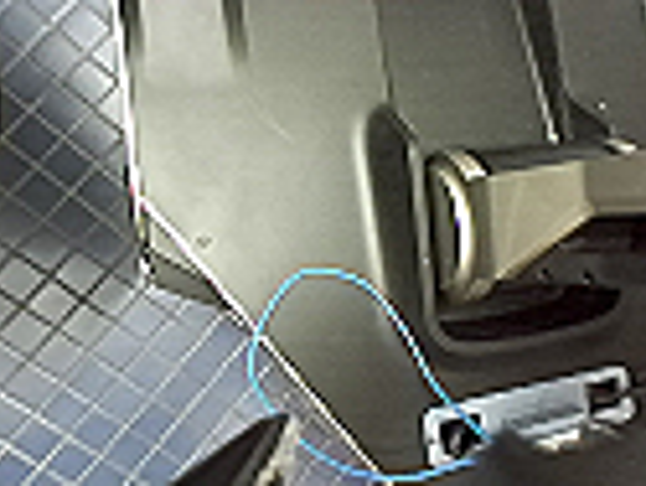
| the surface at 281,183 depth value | 39.5 cm |
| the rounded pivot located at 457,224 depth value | 34.0 cm |
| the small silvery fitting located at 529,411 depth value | 41.3 cm |
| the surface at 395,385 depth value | 39.6 cm |
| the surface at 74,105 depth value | 65.5 cm |
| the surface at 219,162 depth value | 38.9 cm |
